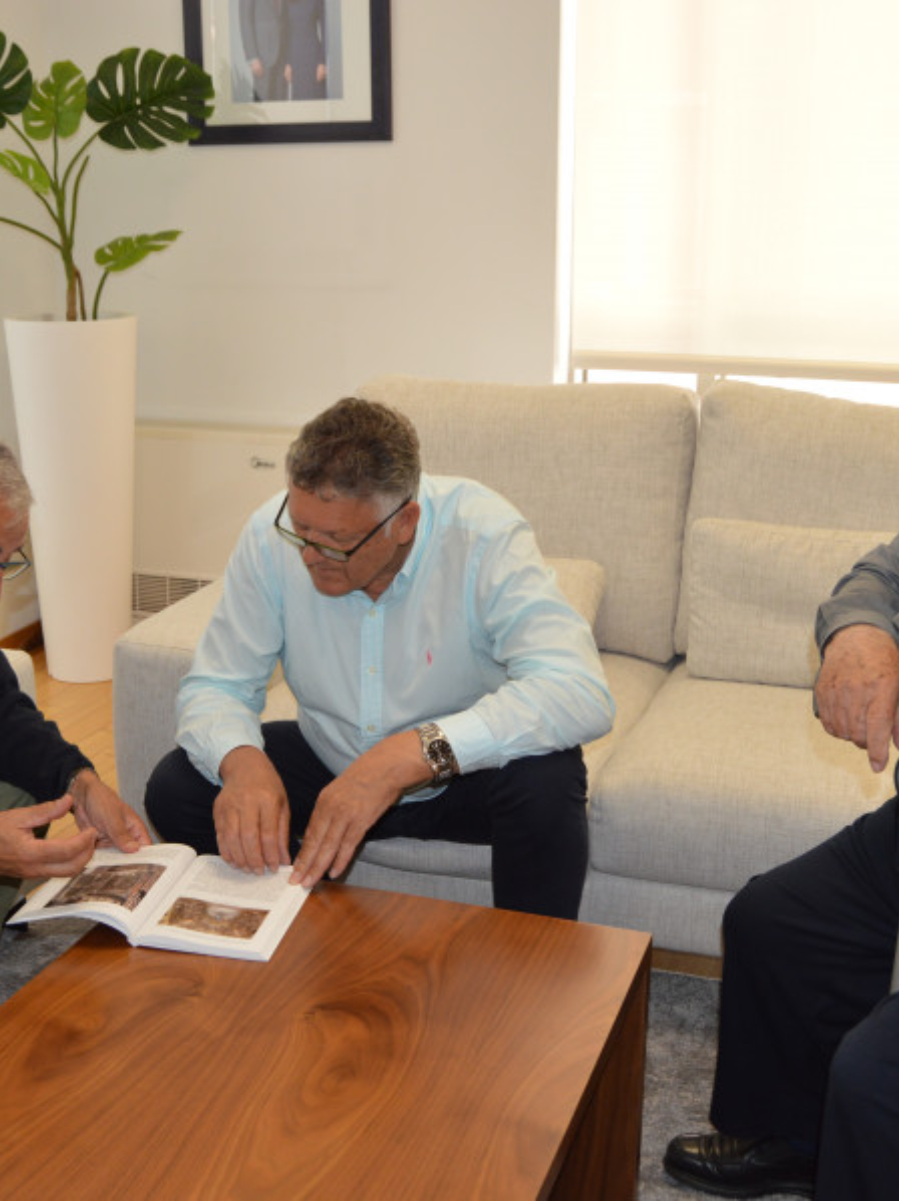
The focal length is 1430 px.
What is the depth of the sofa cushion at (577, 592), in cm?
277.1
